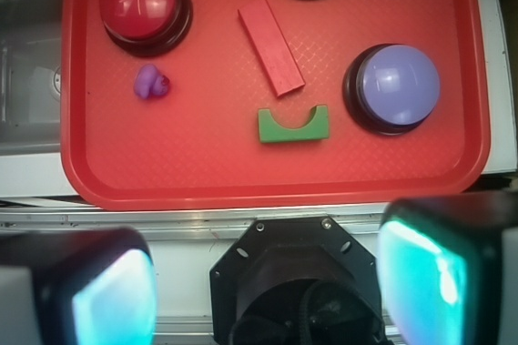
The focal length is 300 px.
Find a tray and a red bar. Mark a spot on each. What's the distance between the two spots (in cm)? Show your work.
Tray: pixel (85, 173), depth: about 27.5 cm
Red bar: pixel (270, 45), depth: about 27.7 cm
Gap across the image: about 21.1 cm
Depth gap = 27.7 - 27.5 = 0.2 cm
Total distance = sqrt(gap across the image^2 + depth gap^2) = sqrt(21.1^2 + 0.2^2) = 21.1 cm
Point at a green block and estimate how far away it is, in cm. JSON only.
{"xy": [294, 135], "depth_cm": 25.9}
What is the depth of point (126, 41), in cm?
26.7
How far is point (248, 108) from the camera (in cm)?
28.6
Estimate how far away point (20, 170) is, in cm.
28.0
